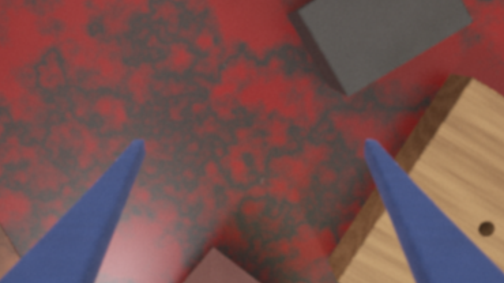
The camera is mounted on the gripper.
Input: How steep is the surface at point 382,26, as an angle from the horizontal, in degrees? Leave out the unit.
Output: 0
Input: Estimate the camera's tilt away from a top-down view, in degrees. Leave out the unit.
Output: 12
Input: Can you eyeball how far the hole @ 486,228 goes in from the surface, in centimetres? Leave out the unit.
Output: 0.9
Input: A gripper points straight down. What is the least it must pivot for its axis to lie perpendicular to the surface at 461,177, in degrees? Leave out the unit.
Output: 0
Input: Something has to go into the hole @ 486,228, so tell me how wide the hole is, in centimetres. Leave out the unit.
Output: 0.7
